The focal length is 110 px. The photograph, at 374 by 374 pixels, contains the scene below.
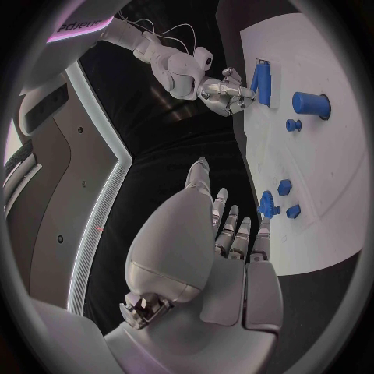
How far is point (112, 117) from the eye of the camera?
1206mm

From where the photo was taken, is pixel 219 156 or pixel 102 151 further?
pixel 102 151

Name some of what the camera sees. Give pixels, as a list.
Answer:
- small pegs [284, 186]

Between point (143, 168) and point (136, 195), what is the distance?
37.1 centimetres

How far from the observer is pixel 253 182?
0.337 m

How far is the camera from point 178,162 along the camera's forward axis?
46.25 inches

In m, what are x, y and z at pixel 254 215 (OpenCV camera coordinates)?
(0.439, 0.149, 0.611)

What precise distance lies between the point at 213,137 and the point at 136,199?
106.9 centimetres

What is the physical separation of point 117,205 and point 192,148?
3.965ft

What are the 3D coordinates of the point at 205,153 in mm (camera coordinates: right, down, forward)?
(185, -280, 1053)

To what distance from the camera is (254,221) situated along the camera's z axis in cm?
59.6

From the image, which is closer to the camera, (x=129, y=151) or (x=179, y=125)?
(x=179, y=125)

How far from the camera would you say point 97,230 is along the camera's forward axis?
3.688 feet

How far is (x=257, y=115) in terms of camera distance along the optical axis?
0.676 ft

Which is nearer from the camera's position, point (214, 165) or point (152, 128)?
point (214, 165)

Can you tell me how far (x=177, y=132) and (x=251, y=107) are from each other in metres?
1.155

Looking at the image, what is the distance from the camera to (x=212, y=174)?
0.898 m

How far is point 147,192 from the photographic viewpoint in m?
1.154
